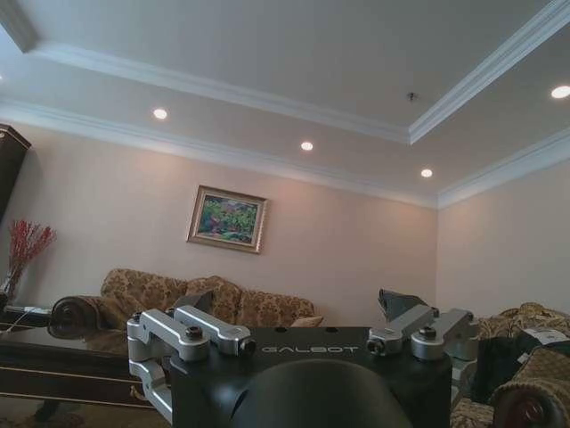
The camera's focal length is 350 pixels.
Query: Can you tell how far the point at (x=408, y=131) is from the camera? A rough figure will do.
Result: The camera is 3.3 m from the point at (x=408, y=131).
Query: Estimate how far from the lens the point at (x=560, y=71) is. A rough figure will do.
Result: The depth is 2.2 m.
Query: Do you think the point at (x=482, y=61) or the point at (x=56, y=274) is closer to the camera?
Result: That's the point at (x=482, y=61).
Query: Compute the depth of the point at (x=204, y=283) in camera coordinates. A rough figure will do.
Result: The camera is 3.3 m from the point at (x=204, y=283).
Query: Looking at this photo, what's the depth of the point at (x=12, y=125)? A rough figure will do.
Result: Its depth is about 3.5 m.
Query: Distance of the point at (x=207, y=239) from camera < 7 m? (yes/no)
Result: yes
